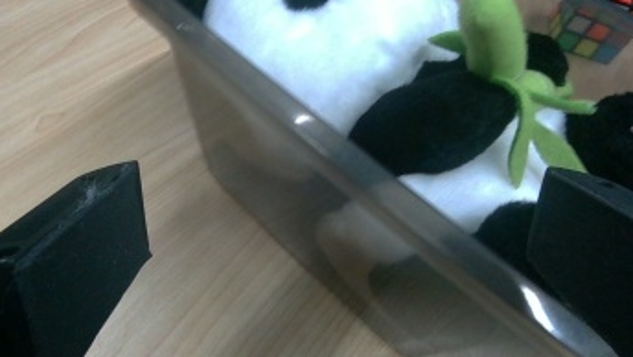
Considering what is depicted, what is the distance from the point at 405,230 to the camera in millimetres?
108

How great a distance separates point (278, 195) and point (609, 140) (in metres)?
0.143

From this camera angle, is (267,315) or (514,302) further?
(267,315)

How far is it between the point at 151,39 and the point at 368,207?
0.273 m

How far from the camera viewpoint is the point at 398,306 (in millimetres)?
169

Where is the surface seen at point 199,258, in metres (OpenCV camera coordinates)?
(-0.066, 0.045, 0.223)

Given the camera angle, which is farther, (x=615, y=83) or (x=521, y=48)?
(x=615, y=83)

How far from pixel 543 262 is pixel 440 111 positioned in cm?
6.5

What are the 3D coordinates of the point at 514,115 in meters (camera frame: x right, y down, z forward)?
(0.070, -0.023, 0.144)

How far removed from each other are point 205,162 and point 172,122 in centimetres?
4.2

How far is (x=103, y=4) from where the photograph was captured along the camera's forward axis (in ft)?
1.066

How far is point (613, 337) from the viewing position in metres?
0.073

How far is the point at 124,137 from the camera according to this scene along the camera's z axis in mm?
257

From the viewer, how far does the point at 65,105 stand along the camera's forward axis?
0.264m

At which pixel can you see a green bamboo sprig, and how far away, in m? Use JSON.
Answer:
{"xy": [501, 46], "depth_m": 0.127}

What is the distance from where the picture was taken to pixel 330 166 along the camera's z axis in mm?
115

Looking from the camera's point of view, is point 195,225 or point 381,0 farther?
point 195,225

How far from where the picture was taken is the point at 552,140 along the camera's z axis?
0.144 metres
